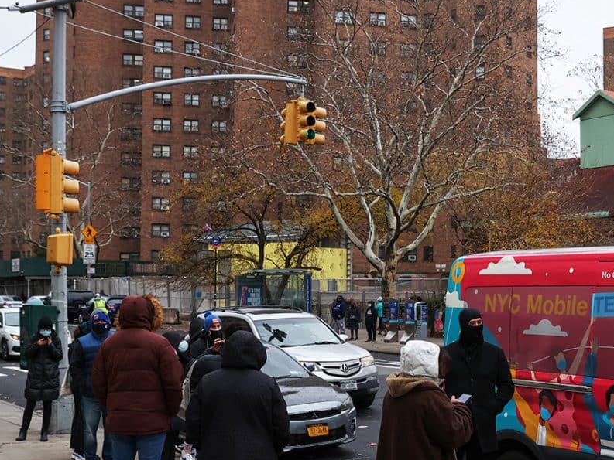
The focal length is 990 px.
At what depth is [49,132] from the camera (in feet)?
248

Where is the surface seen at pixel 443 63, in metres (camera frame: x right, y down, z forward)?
(5.11, -6.23, 37.10)

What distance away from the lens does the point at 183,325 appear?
53692 mm

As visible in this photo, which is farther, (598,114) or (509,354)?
(598,114)

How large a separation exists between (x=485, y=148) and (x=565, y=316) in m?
29.5

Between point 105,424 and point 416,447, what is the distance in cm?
329

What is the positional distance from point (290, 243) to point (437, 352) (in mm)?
46828

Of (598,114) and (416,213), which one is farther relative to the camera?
(598,114)

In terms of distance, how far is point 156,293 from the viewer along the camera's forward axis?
62429 mm

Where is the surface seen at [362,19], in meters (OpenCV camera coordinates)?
(2.21, -8.14, 38.89)

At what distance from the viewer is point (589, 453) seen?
775 cm

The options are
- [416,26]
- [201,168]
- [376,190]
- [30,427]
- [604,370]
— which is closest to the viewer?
[604,370]

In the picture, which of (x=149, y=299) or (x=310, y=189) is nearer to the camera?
(x=149, y=299)

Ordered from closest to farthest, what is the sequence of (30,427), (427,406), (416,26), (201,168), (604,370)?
(427,406) < (604,370) < (30,427) < (416,26) < (201,168)

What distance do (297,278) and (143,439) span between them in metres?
29.6

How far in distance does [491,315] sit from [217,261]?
4034cm

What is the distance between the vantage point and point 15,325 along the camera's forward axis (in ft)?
104

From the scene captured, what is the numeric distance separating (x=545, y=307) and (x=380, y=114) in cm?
3158

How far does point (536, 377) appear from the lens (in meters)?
8.30

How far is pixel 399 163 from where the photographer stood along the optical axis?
124 ft

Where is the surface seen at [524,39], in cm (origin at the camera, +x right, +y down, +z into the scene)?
(1709, -1509, 7720)

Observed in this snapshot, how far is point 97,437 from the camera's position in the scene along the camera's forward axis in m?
13.7

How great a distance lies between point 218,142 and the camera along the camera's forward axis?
6620 cm
